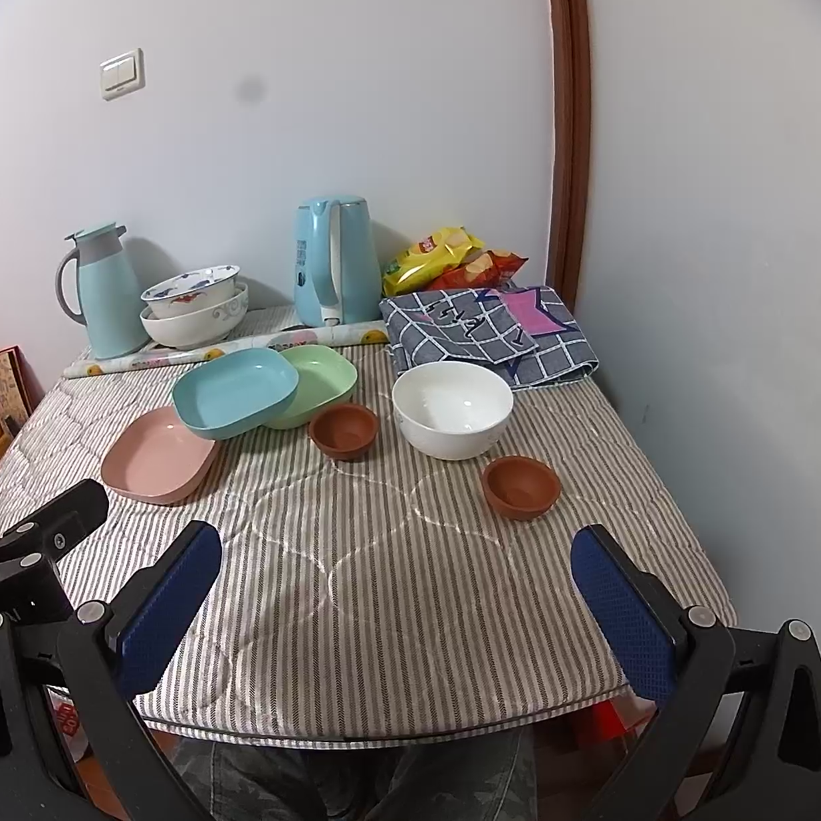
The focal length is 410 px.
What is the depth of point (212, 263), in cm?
68.5
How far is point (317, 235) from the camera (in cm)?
50.8
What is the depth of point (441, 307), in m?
0.56
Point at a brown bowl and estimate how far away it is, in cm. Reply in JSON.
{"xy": [520, 487], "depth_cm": 36.9}
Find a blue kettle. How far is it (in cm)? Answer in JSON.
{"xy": [338, 273], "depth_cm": 57.8}
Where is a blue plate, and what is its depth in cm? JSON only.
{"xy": [234, 394], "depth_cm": 45.9}
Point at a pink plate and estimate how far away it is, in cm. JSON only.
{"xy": [156, 463], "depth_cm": 41.2}
